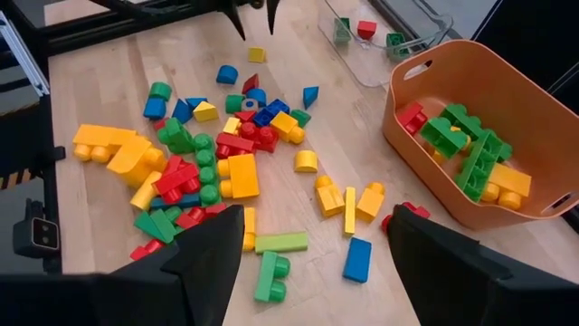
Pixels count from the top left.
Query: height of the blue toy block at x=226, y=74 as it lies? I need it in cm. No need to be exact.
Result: Roughly 2 centimetres.
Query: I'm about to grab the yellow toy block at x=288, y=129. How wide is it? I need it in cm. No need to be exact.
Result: Roughly 4 centimetres.
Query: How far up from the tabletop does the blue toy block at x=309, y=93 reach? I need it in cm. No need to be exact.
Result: Roughly 3 centimetres.
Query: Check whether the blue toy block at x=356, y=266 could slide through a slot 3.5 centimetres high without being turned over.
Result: Yes.
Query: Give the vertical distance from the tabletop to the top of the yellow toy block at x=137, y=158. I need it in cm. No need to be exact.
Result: Roughly 6 centimetres.
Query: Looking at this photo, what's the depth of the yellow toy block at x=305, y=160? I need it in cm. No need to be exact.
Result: Roughly 47 centimetres.
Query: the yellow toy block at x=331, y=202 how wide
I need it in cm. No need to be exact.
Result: Roughly 3 centimetres.
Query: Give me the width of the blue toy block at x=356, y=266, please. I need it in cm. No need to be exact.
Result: Roughly 3 centimetres.
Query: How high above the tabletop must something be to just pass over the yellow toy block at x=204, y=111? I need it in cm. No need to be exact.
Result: Roughly 3 centimetres.
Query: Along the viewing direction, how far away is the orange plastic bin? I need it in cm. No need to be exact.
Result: Roughly 43 centimetres.
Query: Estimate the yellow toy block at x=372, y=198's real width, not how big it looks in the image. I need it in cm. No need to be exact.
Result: Roughly 3 centimetres.
